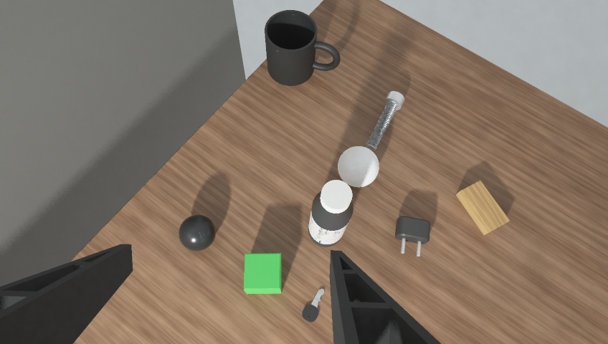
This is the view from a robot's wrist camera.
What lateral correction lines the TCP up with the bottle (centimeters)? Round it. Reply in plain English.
The arm's lateral step to align the jaws with the bottle is 5 cm to the right.
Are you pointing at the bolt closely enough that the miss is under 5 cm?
no
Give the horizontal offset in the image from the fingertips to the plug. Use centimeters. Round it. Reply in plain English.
The off-center distance of the plug from the gripper centerline is 15 cm to the right.
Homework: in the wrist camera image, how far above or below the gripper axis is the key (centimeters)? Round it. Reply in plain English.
The up/down offset of the key from the tool axis, in the gripper's own frame, is 18 cm down.
